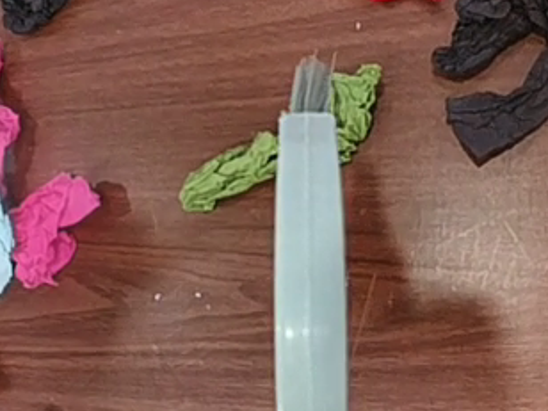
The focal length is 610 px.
Prompt: how far away is the point at (452,397) from the camera in this shot
Measure in cm. A rough figure will do. Tell me briefly.
Response: The point at (452,397) is at a depth of 24 centimetres.

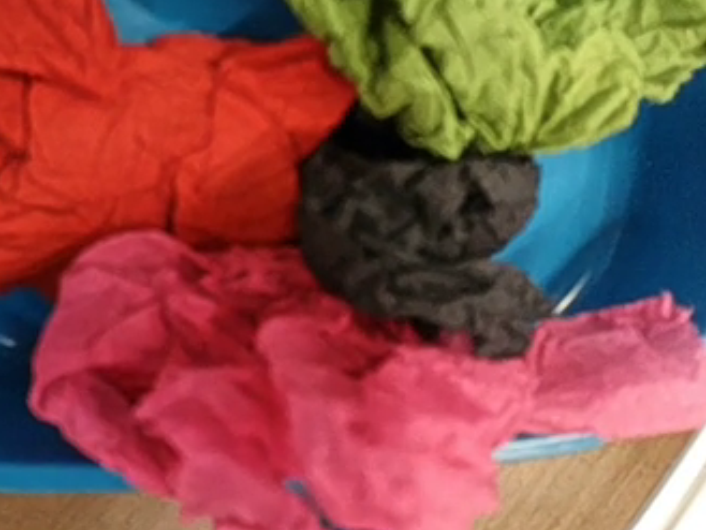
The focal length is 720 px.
Prompt: how far away is the point at (67,91) from the camera in this shot
Measure in cm. A rough figure will do. Tell me briefly.
Response: The point at (67,91) is at a depth of 7 centimetres.

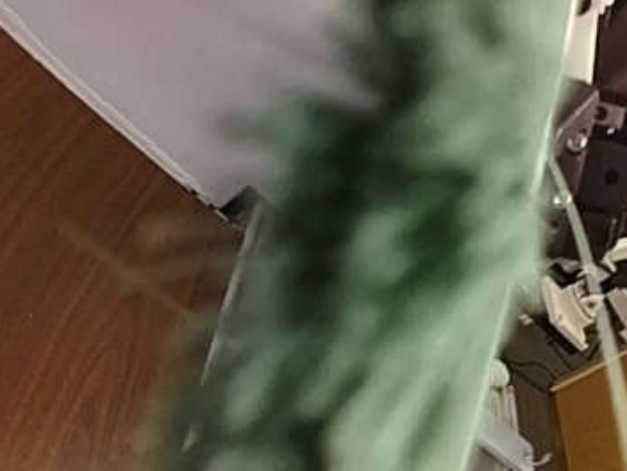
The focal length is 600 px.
Prompt: how far away is the point at (140,396) from the camera in this shot
Measure in cm. A rough figure will do. Tell me briefly.
Response: The point at (140,396) is at a depth of 51 centimetres.

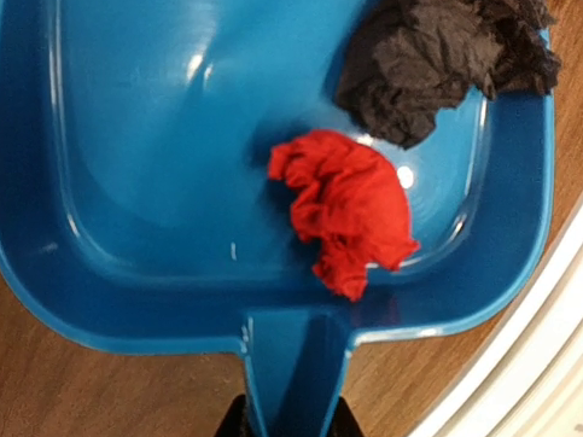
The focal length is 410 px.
Prompt: how far away is the point at (443,35) from the camera in this shot
Measure in cm. A rough figure will do. Tell me briefly.
Response: The point at (443,35) is at a depth of 7 centimetres.

